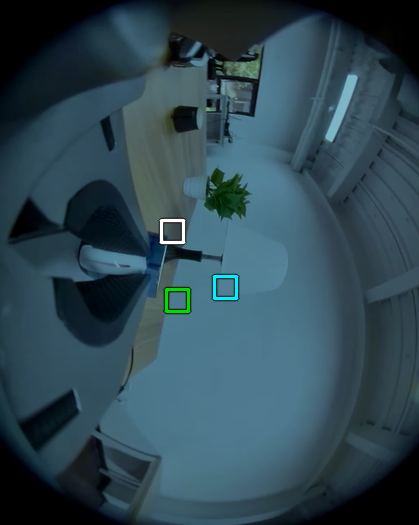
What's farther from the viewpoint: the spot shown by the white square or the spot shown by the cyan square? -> the spot shown by the white square
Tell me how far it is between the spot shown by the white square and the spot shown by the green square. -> 26.0 inches
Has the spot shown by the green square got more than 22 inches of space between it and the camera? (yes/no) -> yes
